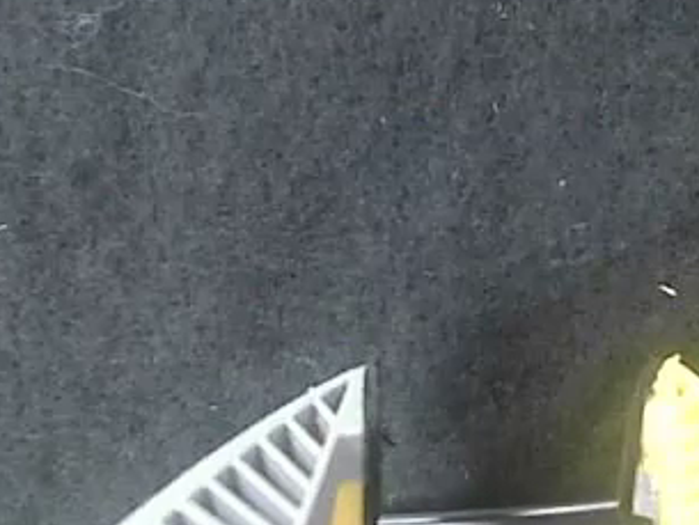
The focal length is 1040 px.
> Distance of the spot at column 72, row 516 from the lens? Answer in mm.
152 millimeters
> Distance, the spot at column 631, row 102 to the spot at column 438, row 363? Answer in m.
0.043 meters
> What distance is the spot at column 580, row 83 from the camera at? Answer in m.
0.137 meters
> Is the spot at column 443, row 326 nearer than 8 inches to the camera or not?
yep
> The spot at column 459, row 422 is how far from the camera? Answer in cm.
13.8 centimeters
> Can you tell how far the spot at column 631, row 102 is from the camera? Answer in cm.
13.5 centimeters
